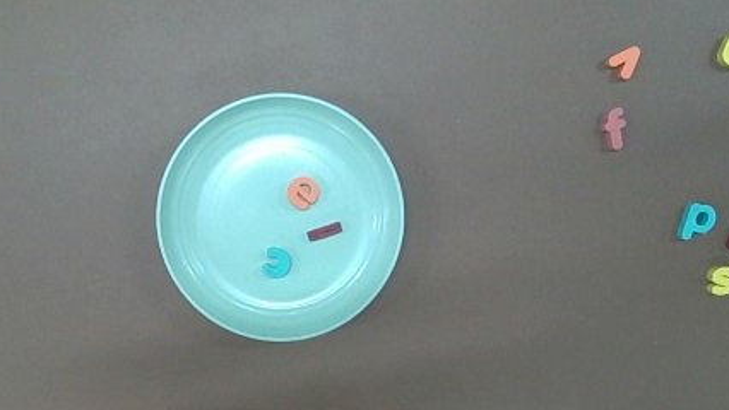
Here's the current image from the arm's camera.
Before the grasp: does the green plate at <214, 289> fit within a 80 mm grip aperture?
[a] No
[b] Yes
Answer: [a]
